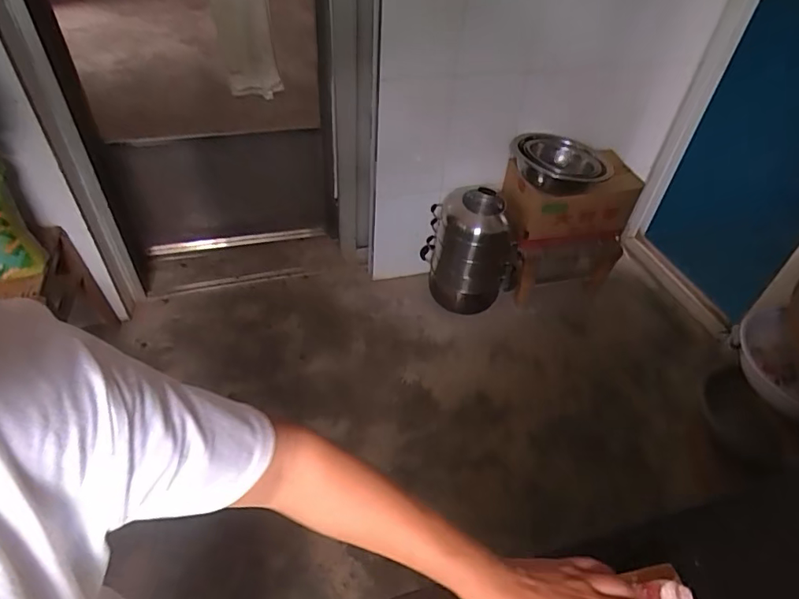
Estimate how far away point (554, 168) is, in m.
1.703
